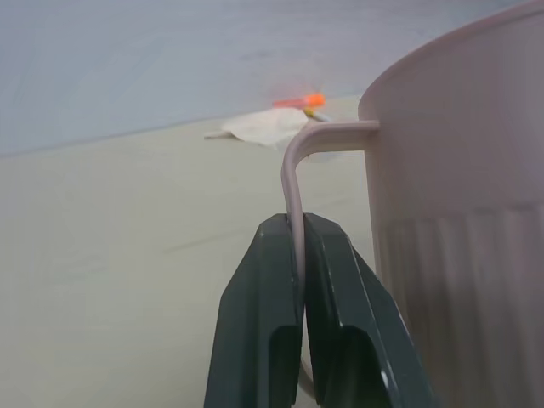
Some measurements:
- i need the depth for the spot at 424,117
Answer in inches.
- Somewhere near 3.3 inches.
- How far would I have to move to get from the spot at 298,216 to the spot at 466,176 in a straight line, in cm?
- That's roughly 4.1 centimetres.
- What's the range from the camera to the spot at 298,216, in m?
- Depth: 0.084 metres.
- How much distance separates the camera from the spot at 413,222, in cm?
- The spot at 413,222 sits about 8.9 centimetres away.
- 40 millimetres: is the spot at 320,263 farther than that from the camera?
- yes
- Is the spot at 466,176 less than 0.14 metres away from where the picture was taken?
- yes
